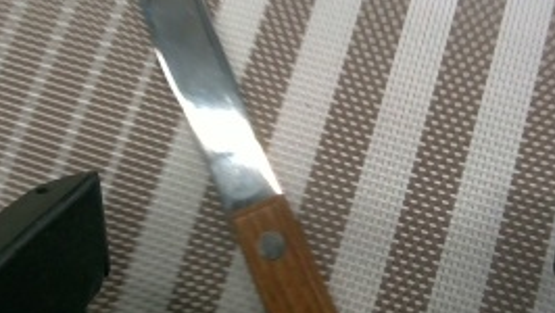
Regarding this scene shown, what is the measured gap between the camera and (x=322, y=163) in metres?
0.107

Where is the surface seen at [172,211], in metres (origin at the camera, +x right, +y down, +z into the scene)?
(-0.025, 0.013, 0.108)

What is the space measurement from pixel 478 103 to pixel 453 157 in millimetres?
15

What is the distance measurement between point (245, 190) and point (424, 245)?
0.140ft

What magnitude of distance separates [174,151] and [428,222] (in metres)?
0.062

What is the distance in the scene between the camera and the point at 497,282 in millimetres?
100

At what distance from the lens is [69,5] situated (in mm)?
117

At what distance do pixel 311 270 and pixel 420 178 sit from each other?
3.4 centimetres

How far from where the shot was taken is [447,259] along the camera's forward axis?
4.01 inches

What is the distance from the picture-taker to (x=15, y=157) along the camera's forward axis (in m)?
0.112

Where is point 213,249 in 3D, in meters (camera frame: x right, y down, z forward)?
(-0.015, 0.022, 0.106)

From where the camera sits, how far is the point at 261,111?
0.110 meters

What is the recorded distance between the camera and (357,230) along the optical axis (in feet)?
0.341

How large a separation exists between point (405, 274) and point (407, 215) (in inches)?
0.52

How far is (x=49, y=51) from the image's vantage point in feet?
0.379

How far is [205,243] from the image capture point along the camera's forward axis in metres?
0.106

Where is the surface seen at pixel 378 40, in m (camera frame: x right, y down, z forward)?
(0.025, -0.028, 0.110)
